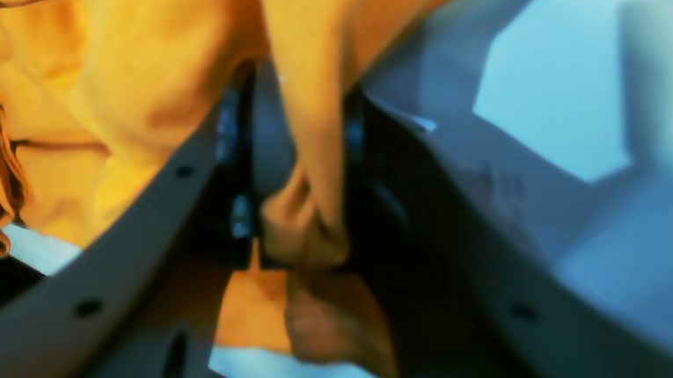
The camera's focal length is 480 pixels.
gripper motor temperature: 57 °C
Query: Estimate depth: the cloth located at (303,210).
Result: 9 cm
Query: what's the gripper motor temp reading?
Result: 57 °C
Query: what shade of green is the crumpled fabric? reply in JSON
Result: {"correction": "the fabric isn't green, it's orange"}
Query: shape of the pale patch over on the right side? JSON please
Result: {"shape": "angular, many-sided polygon"}
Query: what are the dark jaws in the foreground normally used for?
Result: gripping and holding things
